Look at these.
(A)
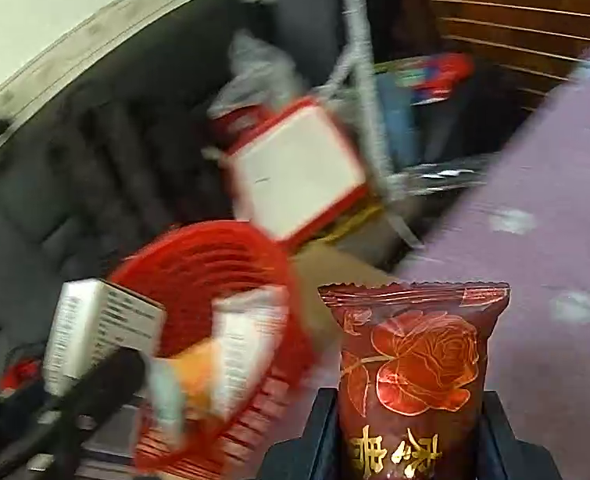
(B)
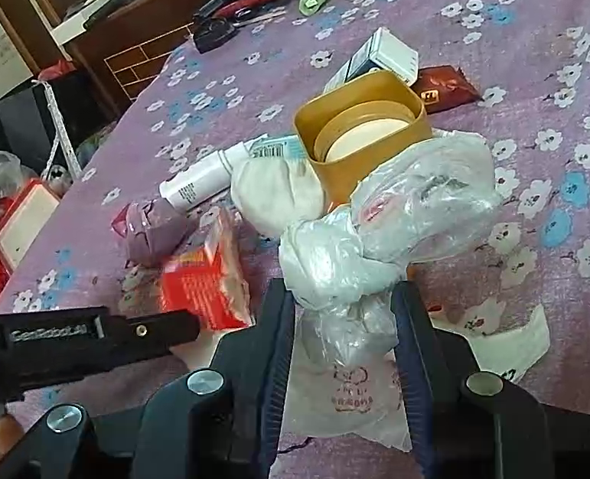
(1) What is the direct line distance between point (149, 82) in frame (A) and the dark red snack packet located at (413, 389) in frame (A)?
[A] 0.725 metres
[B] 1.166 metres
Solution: B
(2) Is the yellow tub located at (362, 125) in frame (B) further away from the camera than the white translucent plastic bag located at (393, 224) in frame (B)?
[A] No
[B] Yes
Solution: B
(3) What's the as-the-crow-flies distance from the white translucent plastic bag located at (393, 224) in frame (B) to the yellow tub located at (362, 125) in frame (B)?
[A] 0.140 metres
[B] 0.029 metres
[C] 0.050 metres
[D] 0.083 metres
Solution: A
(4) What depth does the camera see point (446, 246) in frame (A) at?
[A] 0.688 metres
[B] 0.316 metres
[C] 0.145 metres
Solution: B
